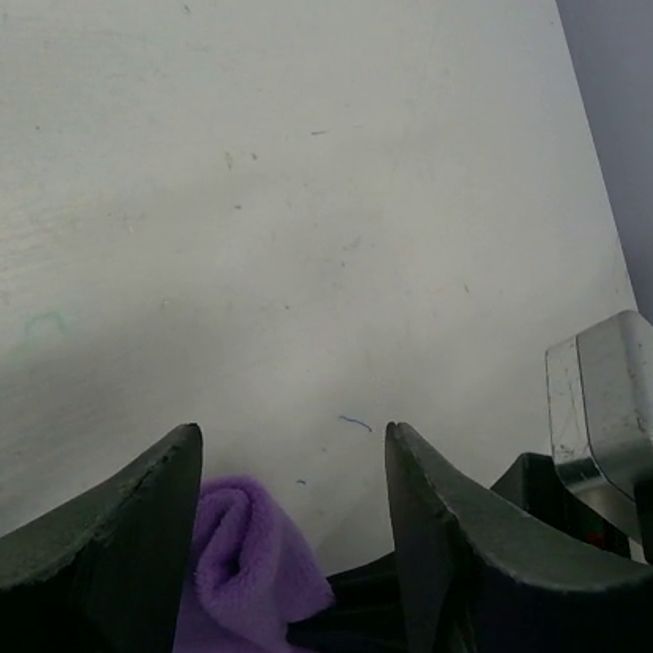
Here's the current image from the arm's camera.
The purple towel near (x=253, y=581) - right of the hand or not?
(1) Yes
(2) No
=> 2
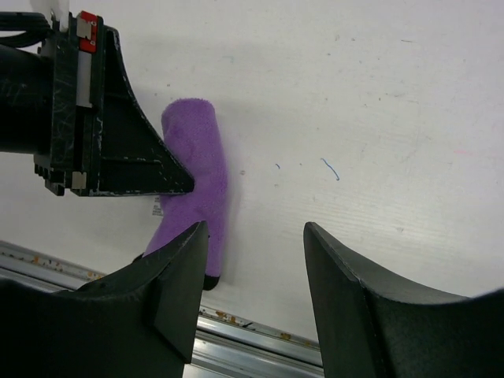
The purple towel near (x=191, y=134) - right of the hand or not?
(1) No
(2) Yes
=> 1
